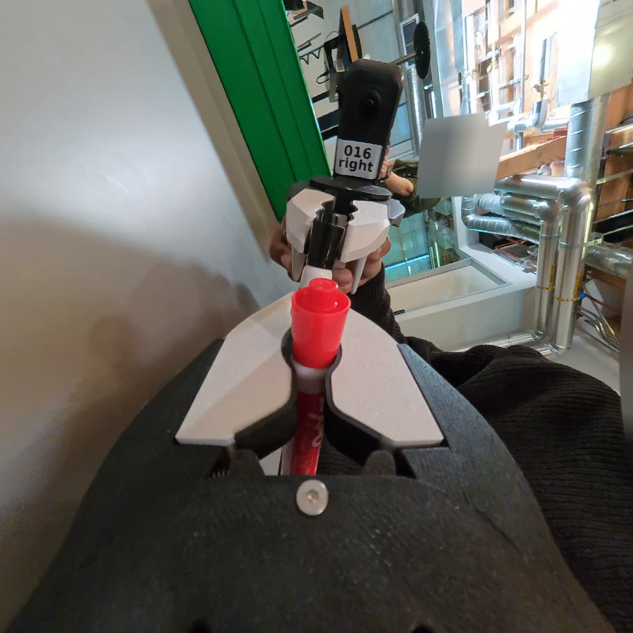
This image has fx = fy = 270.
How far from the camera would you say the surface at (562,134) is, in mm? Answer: Around 2507 mm.
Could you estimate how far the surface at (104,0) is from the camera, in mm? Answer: Around 164 mm.
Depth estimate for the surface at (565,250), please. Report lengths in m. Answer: Around 2.25 m.
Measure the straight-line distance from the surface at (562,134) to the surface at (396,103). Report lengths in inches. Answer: Around 141 in.
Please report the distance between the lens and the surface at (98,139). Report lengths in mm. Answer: Around 131 mm.
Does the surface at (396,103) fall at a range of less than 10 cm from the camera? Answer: No.
